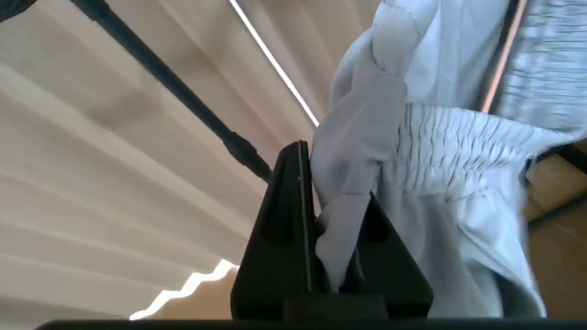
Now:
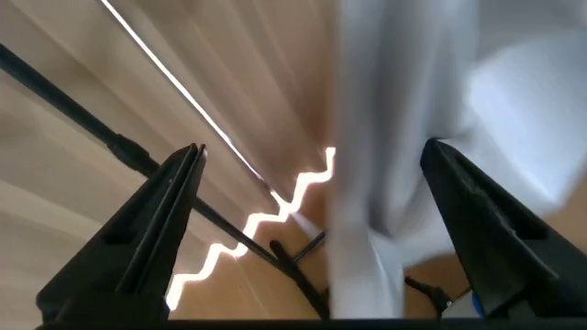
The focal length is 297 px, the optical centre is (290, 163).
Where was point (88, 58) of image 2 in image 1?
[208, 47]
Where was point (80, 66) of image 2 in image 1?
[201, 54]
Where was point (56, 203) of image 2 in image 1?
[169, 169]
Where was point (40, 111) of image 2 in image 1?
[166, 92]
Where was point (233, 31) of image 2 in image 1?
[343, 20]
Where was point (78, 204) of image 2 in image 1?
[185, 172]
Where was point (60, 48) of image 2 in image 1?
[187, 38]
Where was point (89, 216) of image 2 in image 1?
[193, 183]
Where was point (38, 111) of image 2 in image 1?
[164, 92]
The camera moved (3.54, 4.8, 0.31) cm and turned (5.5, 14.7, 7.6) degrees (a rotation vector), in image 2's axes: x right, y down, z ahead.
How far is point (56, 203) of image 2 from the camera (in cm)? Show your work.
Match in image 1: (169, 169)
Lens distortion: small
With the camera's turn undone = (169, 169) rotated by (-5.5, -14.7, -7.6) degrees = (70, 225)
Shift in y = 225 − 203 = 22 px
Pixels from centre = 225 − 163 = 62 px
Depth = (focal length × move down − pixels from centre × move ahead) ÷ shift = (297 × 4.8 − 62 × 0.31) ÷ 22 = (1425.6 − 19.22) ÷ 22 = 1406.38 ÷ 22 = 63.9 cm
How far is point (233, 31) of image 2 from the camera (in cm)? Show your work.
Match in image 1: (343, 20)
Lens distortion: small
With the camera's turn undone = (343, 20) rotated by (-5.5, -14.7, -7.6) degrees = (249, 54)
Shift in y = 54 − 31 = 23 px
Pixels from centre = 54 − 163 = -109 px
Depth = (focal length × move down − pixels from centre × move ahead) ÷ shift = (297 × 4.8 − (-109) × 0.31) ÷ 23 = (1425.6 − (-33.79)) ÷ 23 = 1459.39 ÷ 23 = 63.5 cm
